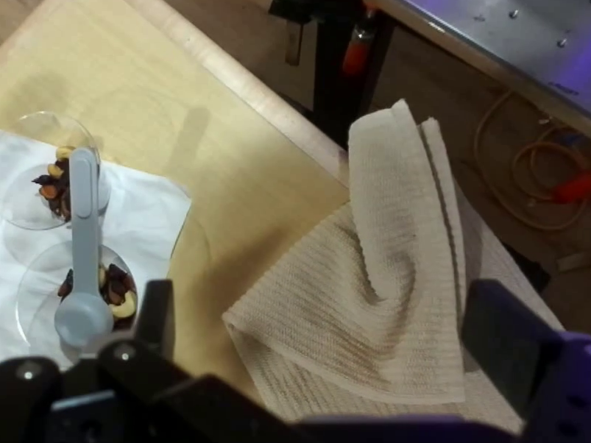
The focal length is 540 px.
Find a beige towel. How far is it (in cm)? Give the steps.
Location: (344, 322)
Edges: (266, 273), (511, 263)
Apparent size = √((511 - 266)² + (273 - 263)²) = 245 px
Physical size ≈ 18.0 cm
Distance from the camera = focal length · physical size / apparent size = 540 · 18.0 / 245 = 39.7 cm
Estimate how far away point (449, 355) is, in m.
0.357
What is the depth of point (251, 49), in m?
1.270
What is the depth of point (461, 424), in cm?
9.7
